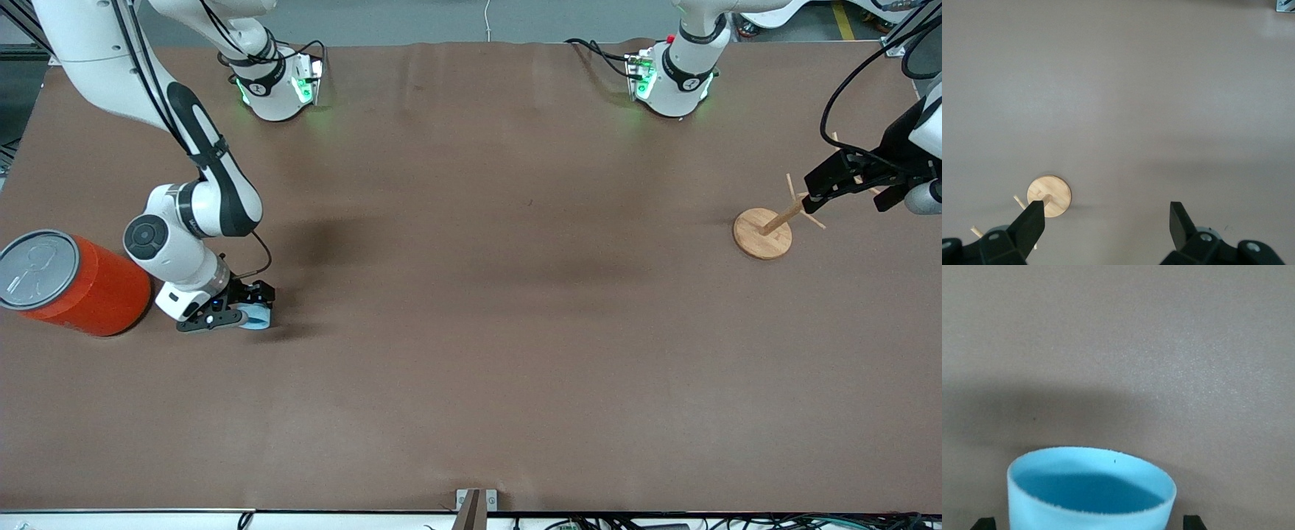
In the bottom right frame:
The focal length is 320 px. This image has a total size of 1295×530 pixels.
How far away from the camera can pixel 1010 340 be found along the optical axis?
0.172m

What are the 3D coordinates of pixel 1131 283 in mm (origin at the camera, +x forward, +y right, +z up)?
(172, 7, 61)

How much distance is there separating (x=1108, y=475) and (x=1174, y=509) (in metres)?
0.042

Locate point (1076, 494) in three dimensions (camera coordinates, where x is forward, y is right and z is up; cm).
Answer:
(17.3, -2.3, -5.3)

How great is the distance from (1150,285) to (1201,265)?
0.097ft

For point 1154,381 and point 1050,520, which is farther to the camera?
point 1154,381

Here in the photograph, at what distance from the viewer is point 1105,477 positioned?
173 mm

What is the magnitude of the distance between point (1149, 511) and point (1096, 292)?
11.5 cm

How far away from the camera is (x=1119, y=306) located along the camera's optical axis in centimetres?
17.3

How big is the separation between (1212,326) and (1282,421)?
6.5 cm

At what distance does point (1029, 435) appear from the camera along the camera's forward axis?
17.3 centimetres

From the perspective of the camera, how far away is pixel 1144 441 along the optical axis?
0.174m

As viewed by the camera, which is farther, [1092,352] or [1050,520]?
[1092,352]

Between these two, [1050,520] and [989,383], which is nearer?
[1050,520]

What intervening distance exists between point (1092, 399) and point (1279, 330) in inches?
4.27

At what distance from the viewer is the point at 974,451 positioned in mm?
173

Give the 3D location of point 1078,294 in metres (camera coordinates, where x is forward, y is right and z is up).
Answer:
(0.172, -0.022, 0.055)

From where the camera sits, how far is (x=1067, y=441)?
0.569 ft

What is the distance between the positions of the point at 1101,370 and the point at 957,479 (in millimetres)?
100

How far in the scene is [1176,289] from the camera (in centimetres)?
17.3

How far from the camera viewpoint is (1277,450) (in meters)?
0.176
